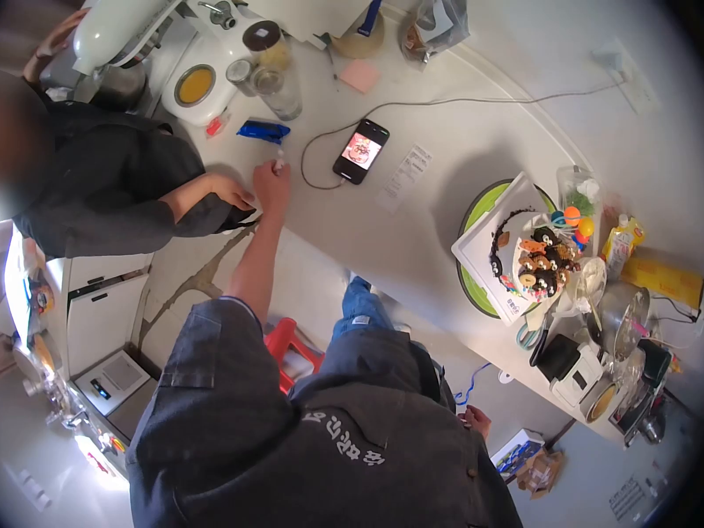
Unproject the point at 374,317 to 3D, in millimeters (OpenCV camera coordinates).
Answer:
(55, 130, 645)

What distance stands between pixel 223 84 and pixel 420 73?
0.49 metres

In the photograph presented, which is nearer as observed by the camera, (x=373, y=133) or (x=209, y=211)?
(x=373, y=133)

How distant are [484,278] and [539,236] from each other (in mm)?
143

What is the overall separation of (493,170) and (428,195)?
0.626 feet

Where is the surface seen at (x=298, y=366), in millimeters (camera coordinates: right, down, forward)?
(-297, 584, 1445)

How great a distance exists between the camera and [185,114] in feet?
1.72

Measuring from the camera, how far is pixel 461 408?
5.380ft

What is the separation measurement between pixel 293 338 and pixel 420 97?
1227 millimetres

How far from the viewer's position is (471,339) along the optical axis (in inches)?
26.22

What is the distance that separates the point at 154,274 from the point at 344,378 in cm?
166.9

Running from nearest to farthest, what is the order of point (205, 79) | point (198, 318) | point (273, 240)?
point (198, 318) < point (273, 240) < point (205, 79)

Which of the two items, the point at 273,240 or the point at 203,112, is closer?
the point at 273,240

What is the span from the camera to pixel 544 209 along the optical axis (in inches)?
18.07

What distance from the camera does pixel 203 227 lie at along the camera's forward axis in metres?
0.64

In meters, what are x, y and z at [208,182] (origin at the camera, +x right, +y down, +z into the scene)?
(-0.319, -0.183, 0.525)

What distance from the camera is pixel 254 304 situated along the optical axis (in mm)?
384

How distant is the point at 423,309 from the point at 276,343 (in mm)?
854

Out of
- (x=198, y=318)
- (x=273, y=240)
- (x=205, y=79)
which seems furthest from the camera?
(x=205, y=79)

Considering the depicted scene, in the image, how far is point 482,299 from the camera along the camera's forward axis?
1.664 feet

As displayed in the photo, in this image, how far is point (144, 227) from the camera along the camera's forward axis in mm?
405

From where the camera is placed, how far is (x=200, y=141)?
0.56 metres
